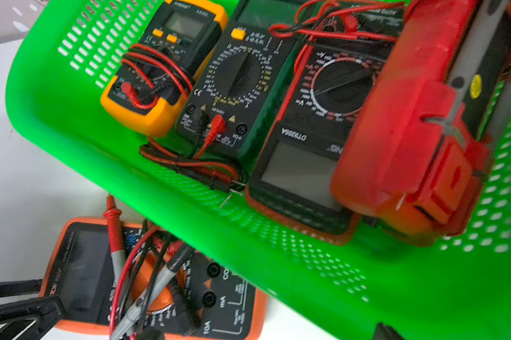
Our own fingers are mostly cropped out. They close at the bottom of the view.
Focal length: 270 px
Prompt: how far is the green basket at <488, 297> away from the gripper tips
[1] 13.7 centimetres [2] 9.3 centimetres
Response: 2

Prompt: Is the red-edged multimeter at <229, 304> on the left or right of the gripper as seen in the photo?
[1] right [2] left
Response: 2

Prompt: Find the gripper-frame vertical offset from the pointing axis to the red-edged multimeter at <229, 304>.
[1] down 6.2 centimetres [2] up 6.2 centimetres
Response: 1

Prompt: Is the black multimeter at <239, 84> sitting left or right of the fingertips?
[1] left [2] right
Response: 1

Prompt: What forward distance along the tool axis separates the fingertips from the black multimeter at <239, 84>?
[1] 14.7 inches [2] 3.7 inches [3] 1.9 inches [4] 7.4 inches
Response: 4

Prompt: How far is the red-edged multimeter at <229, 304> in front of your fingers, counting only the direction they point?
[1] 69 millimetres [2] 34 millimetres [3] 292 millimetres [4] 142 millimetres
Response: 1

